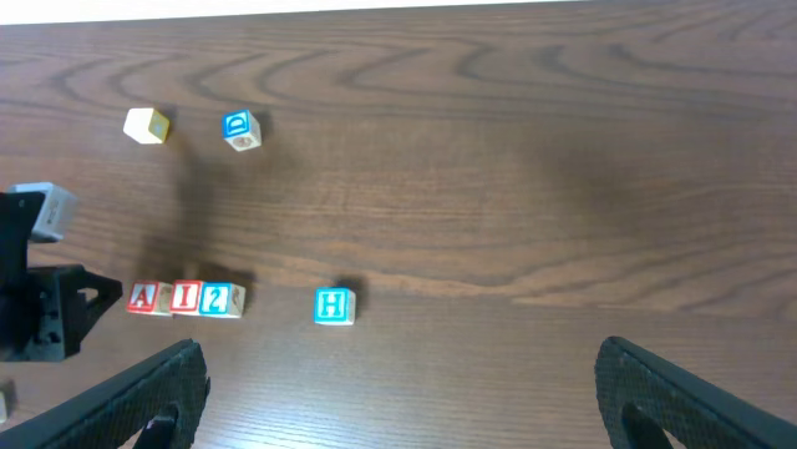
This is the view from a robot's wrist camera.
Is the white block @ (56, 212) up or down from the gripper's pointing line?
Down

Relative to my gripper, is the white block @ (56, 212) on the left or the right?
Left

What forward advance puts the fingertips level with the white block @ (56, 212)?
20.7 cm

